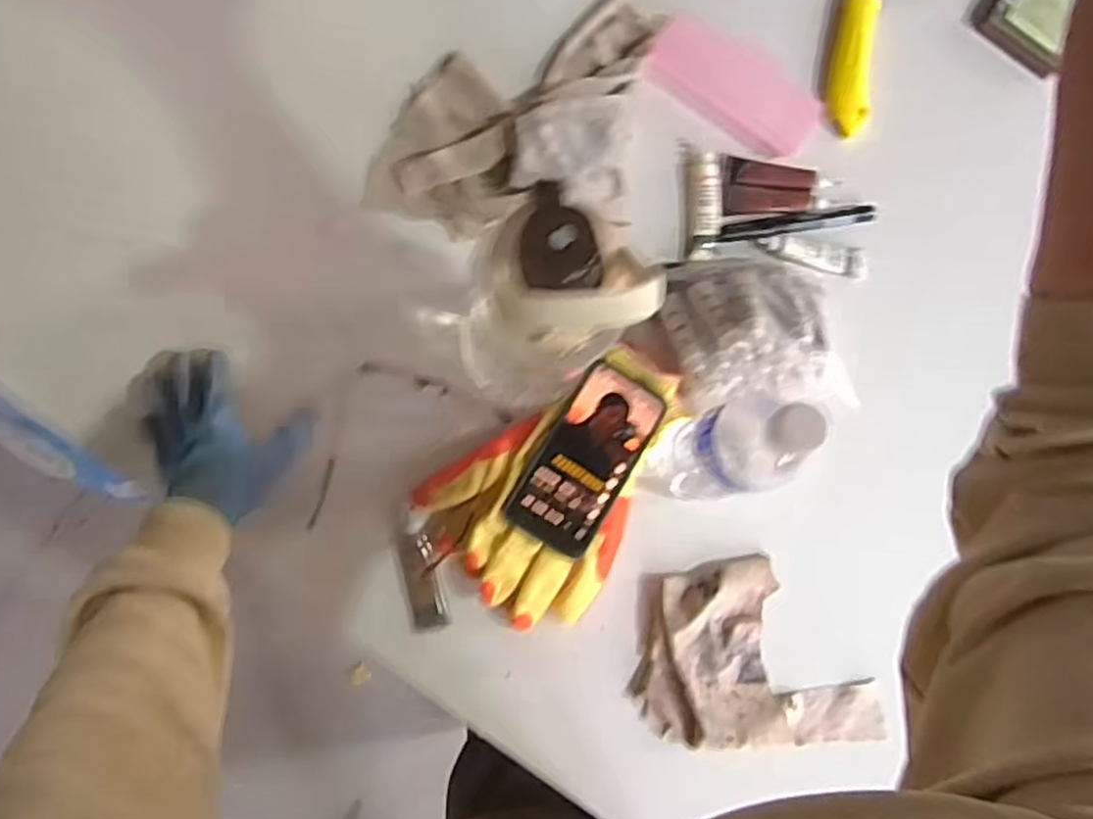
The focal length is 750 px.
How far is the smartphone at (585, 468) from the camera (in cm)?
62.0
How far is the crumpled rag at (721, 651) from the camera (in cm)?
64.6
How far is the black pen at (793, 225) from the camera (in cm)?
66.2
